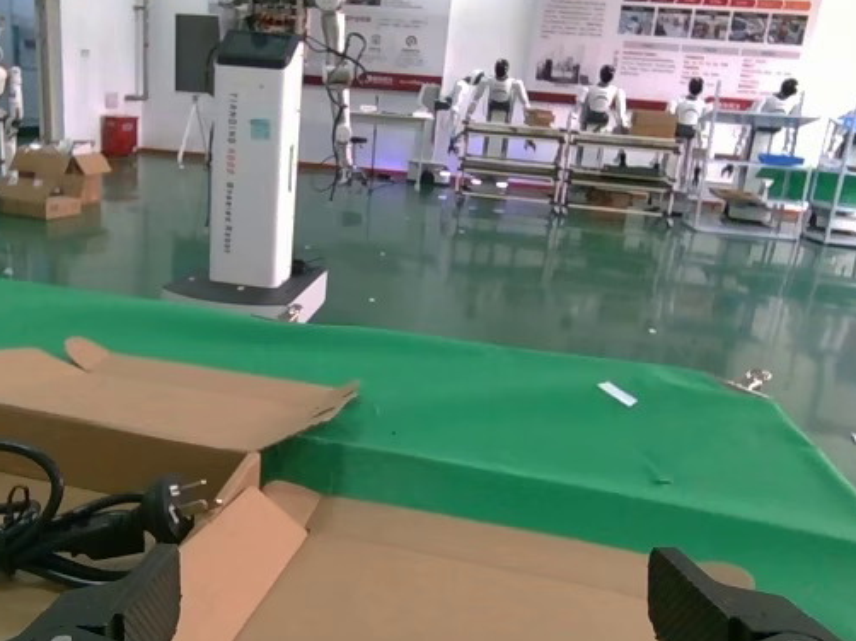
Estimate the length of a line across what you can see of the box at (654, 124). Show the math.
Actual span ≈ 37.0 cm
Edge pixels: (630, 122), (676, 126)
Span in the image = √((676 - 630)² + (126 - 122)²) = 46 px
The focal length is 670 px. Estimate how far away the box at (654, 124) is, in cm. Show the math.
Depth = focal length × actual span / span in the image = 670 × 37.0 / 46 = 538.9 cm
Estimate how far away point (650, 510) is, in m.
0.470
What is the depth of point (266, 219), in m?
2.598
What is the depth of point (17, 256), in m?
3.764
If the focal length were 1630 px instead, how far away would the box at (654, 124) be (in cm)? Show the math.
Depth = focal length × actual span / span in the image = 1630 × 37.0 / 46 = 1311.1 cm
